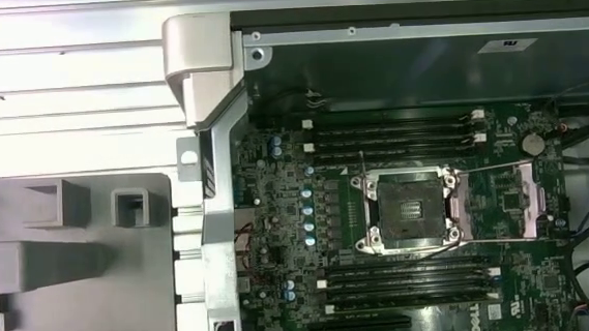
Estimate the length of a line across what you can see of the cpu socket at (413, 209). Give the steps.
Physical size ≈ 8.0 cm
Opposite edges: (365, 213), (458, 207)
Apparent size = √((458 - 365)² + (213 - 207)²) = 93 px
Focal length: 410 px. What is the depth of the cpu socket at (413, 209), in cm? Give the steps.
Depth = focal length · physical size / apparent size = 410 · 8.0 / 93 = 35.3 cm
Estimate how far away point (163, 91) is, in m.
0.381
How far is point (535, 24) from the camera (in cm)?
21.5
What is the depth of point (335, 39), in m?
0.213
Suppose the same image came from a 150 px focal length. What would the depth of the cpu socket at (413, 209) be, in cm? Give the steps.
Depth = focal length · physical size / apparent size = 150 · 8.0 / 93 = 12.9 cm
